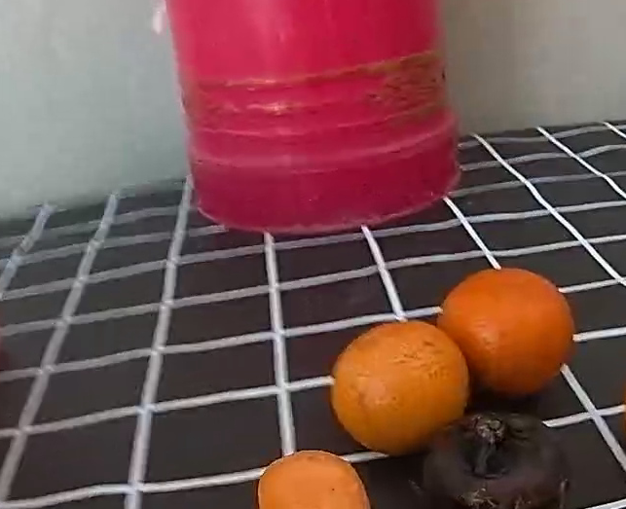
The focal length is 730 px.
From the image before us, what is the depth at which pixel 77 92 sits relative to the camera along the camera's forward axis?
457 mm

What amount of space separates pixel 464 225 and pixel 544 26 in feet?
0.700

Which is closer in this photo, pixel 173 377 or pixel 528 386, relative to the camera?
pixel 528 386

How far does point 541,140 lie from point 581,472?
1.000 ft

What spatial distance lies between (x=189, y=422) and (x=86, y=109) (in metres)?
0.302

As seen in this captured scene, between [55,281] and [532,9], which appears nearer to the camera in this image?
[55,281]

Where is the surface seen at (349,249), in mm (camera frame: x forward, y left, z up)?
(330, -17, 2)

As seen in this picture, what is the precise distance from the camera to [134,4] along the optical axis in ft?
1.447

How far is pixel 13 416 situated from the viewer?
0.795 feet

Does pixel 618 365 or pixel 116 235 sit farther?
pixel 116 235

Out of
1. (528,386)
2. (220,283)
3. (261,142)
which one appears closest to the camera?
(528,386)

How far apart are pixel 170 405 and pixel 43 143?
295 mm

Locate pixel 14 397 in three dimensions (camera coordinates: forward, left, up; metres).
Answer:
(0.253, 0.112, -0.051)

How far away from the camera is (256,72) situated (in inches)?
13.09

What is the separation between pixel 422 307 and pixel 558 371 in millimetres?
75

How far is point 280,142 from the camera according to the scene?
34.2cm

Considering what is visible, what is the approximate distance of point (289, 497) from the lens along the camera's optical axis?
13.4 cm

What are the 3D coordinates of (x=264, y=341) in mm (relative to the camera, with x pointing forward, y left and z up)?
(267, 18, -32)

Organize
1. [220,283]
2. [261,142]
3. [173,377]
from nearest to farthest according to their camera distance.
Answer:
[173,377]
[220,283]
[261,142]

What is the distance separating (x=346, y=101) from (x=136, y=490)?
0.204 m

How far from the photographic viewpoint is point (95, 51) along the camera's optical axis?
44.9 cm

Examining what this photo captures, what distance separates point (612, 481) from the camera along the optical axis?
0.177 meters

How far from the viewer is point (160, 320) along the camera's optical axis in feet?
0.959
